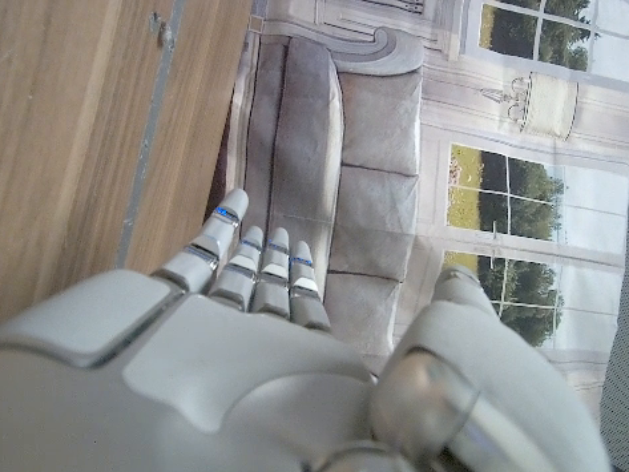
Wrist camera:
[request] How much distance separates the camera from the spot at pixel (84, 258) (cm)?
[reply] Depth: 20 centimetres.
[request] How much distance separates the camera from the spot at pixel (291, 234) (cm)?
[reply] Depth: 55 centimetres.
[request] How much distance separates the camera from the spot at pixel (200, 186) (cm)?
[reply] Depth: 45 centimetres.
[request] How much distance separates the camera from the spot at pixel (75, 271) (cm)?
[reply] Depth: 20 centimetres.
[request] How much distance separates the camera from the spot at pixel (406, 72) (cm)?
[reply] Depth: 56 centimetres.
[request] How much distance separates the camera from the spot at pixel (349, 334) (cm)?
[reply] Depth: 56 centimetres.
